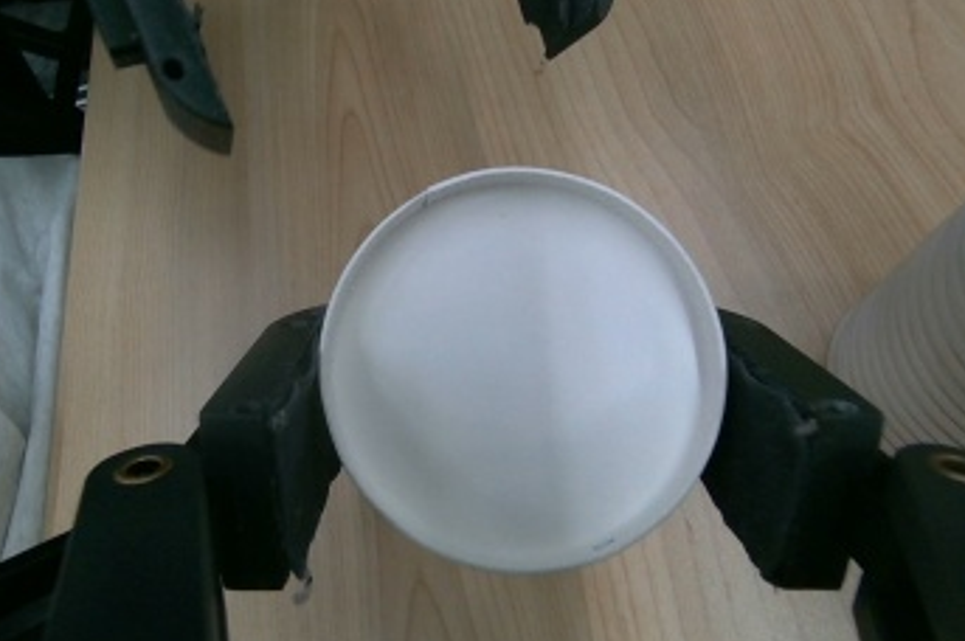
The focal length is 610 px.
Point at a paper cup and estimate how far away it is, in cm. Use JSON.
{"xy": [524, 352], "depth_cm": 8.4}
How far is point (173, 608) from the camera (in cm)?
5.2
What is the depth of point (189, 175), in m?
0.25
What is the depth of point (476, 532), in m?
0.08
